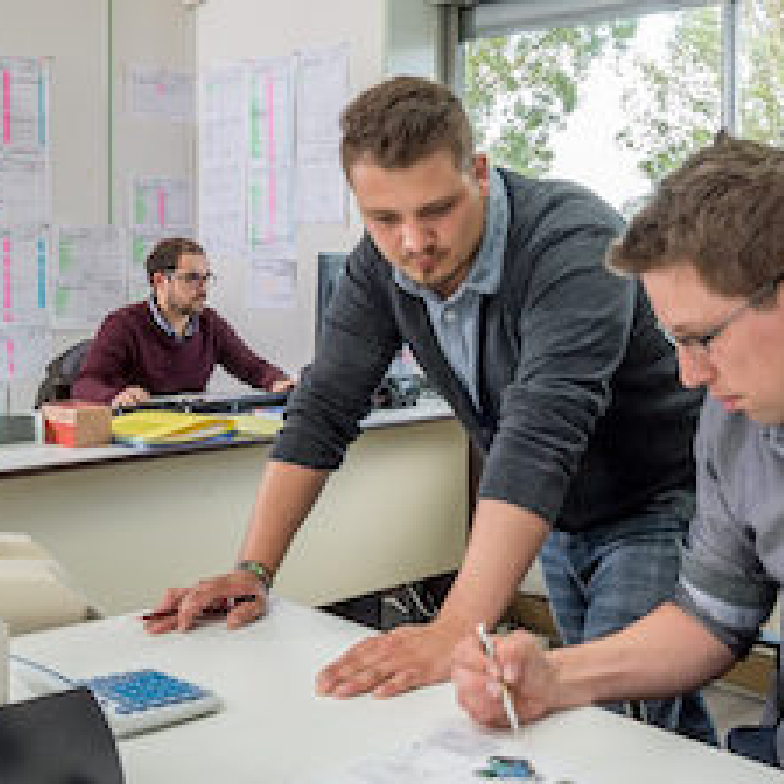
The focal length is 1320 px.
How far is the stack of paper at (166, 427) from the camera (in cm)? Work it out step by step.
Edge pixels: (112, 429), (236, 429)
True span ≈ 31.0 cm
Apparent span = 236 - 112 = 124 px
Distance from the camera = focal length · true span / apparent span = 1320 · 31.0 / 124 = 330.0 cm
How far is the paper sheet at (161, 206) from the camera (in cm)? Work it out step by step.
Edge pixels: (129, 208), (193, 208)
True span ≈ 24.4 cm
Apparent span = 193 - 129 = 64 px
Distance from the camera = focal length · true span / apparent span = 1320 · 24.4 / 64 = 503.2 cm
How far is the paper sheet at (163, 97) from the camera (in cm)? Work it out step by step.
Edge pixels: (123, 94), (194, 94)
True span ≈ 26.6 cm
Apparent span = 194 - 123 = 71 px
Distance from the camera = focal length · true span / apparent span = 1320 · 26.6 / 71 = 494.5 cm
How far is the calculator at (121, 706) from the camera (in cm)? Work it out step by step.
Edge pixels: (33, 694), (215, 693)
True span ≈ 18.5 cm
Apparent span = √((215 - 33)² + (694 - 693)²) = 182 px
Distance from the camera = focal length · true span / apparent span = 1320 · 18.5 / 182 = 134.2 cm
